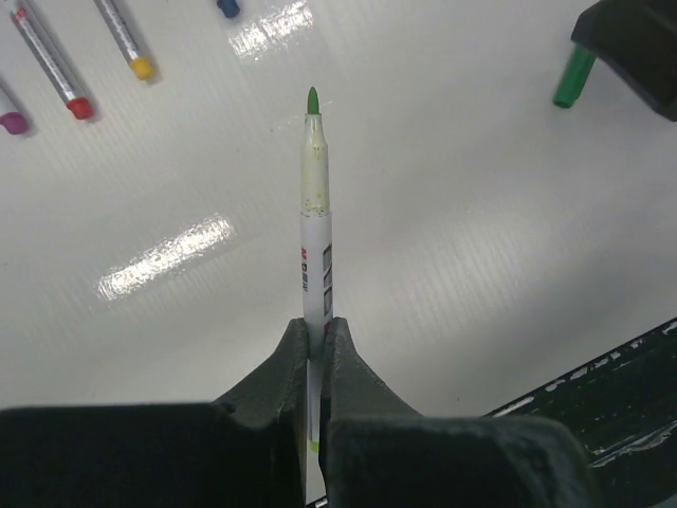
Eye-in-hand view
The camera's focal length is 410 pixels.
Guess how far the stiff green pen seen at x=314, y=200 is from the lens. Answer in a sentence.
The stiff green pen seen at x=314, y=200 is at a depth of 12.2 cm.
does the spot at x=464, y=375 sit closer to the lens than the spot at x=119, y=177 does
no
what depth is the spot at x=12, y=287 at
Answer in a sentence.
The image puts the spot at x=12, y=287 at a depth of 22.6 cm.
Could you check if the spot at x=33, y=141 is closer to the camera than 40 cm?
yes
